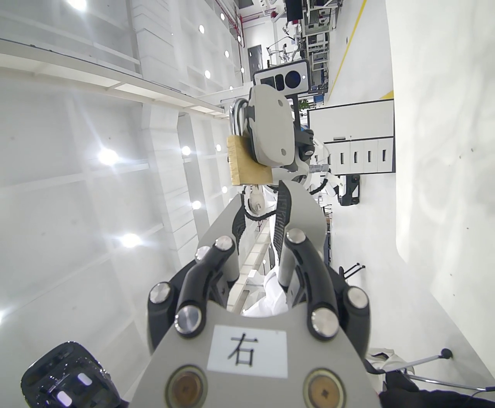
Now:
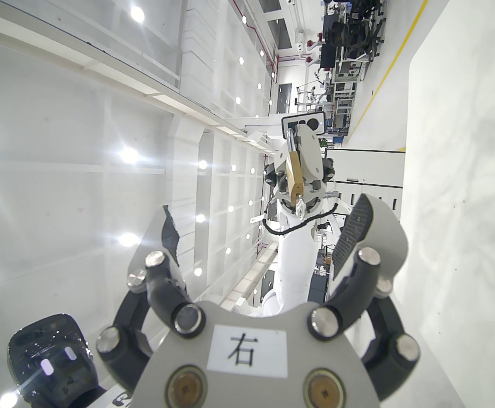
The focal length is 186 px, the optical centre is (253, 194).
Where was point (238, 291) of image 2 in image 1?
[248, 264]
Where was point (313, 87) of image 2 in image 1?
[284, 45]
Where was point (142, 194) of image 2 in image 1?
[131, 193]
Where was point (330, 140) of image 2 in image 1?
[311, 99]
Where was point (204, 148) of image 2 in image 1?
[183, 132]
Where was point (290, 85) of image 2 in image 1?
[259, 46]
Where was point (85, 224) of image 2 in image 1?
[82, 236]
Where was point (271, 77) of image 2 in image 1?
[237, 41]
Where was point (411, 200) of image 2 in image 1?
[406, 149]
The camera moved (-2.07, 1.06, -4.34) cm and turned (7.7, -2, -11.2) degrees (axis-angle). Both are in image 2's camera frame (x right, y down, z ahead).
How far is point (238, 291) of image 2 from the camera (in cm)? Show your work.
In image 1: (248, 264)
Lens distortion: small
With the camera's turn undone = (248, 264) rotated by (-7.7, 2, 11.2) degrees = (237, 292)
Shift in x = 237 - 238 = -1 px, too small to triangulate
Depth: about 599.4 cm
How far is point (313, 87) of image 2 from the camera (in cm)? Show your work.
In image 1: (284, 45)
Lens distortion: small
With the camera's turn undone = (284, 45) rotated by (-7.7, 2, 11.2) degrees = (312, 90)
Shift in y = 90 - 87 = 3 px, too small to triangulate
Depth: about 574.5 cm
